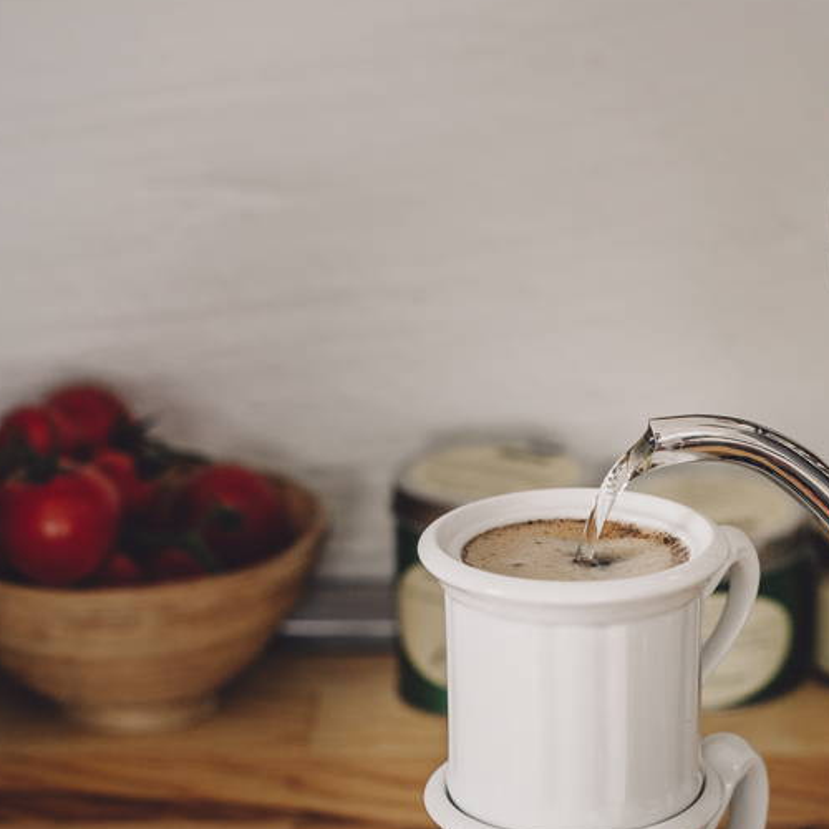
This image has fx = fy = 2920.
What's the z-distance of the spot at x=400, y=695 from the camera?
1.27 m.
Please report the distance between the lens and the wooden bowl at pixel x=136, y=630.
1.18 m.
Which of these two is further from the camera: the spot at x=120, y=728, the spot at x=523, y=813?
The spot at x=120, y=728.
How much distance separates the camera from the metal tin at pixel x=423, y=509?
1.20 m.
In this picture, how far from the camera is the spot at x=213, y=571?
1.20 m.
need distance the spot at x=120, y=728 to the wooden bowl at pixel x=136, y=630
0.07 m.
